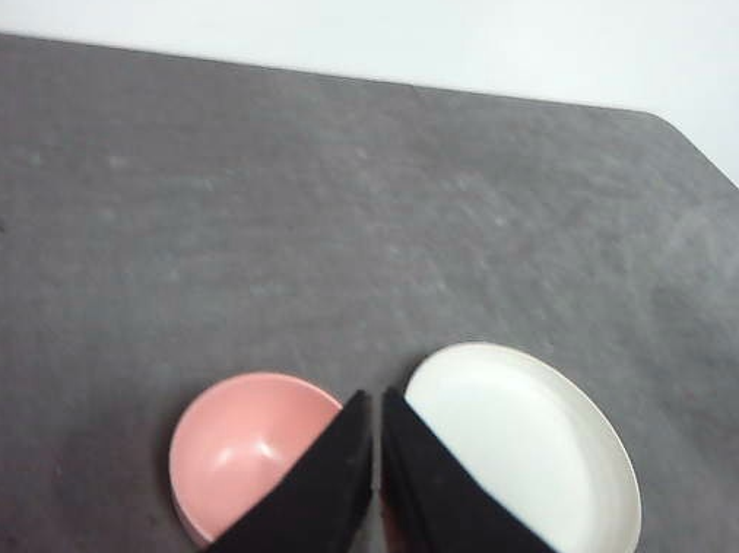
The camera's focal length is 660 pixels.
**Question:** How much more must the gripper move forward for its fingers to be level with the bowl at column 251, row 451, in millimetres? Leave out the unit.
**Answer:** 262

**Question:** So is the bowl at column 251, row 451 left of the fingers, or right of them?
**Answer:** left

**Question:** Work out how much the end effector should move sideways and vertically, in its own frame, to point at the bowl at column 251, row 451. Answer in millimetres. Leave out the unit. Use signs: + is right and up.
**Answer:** (-85, -210)

